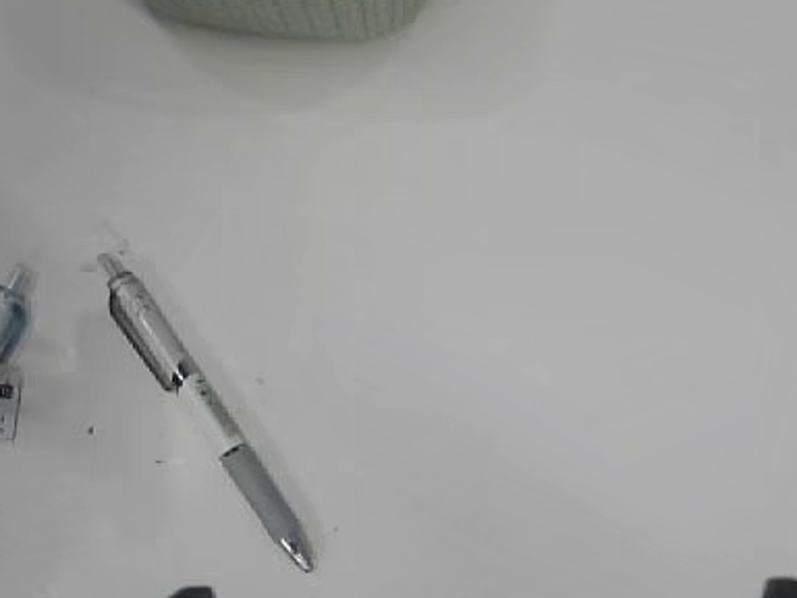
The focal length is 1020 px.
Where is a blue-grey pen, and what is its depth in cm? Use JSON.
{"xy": [135, 312], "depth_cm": 40.1}
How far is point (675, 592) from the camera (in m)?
0.401
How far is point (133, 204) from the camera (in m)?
0.416
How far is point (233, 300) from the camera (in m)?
0.412
